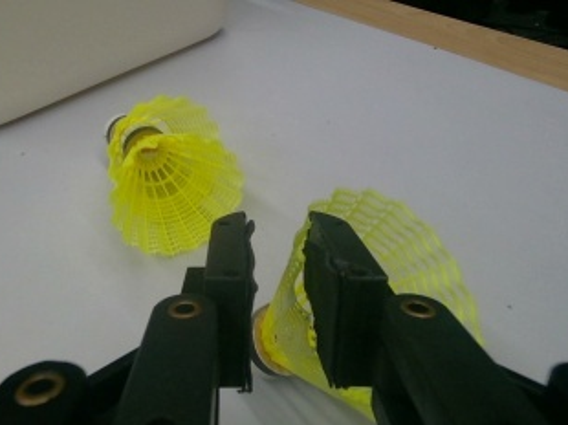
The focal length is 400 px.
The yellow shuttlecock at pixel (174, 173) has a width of 6.3cm.
